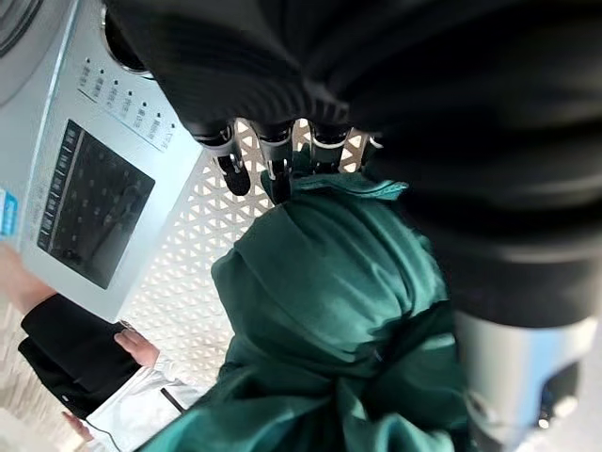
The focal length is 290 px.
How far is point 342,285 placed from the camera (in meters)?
0.121

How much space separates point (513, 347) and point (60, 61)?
34.5 centimetres

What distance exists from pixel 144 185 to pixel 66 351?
2.565 ft

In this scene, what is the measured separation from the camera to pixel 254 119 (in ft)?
0.301

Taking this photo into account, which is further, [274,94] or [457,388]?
[457,388]

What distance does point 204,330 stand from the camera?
0.334 m

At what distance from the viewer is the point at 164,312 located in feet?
1.107

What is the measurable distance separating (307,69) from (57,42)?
0.941ft

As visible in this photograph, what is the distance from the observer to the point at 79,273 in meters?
0.338

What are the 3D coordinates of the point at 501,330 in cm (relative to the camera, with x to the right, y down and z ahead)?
(4.3, 1.9, 6.5)

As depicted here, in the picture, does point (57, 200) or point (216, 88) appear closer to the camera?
point (216, 88)

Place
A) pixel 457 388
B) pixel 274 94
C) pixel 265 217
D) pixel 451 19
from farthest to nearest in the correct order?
pixel 265 217, pixel 457 388, pixel 274 94, pixel 451 19

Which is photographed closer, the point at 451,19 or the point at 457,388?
the point at 451,19

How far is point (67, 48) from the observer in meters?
0.229

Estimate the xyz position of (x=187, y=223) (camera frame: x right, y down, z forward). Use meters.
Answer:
(-0.111, -0.021, 0.275)

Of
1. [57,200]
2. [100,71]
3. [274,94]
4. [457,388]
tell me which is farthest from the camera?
[57,200]

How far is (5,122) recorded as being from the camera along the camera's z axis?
27.0cm

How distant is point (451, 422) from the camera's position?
118 mm

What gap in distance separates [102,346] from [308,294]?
918 millimetres

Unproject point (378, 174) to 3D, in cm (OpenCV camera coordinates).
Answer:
(1.8, -1.8, 7.3)

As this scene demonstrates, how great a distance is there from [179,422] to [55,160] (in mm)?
288

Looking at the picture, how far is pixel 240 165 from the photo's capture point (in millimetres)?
157

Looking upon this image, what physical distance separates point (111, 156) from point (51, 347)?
2.554 feet
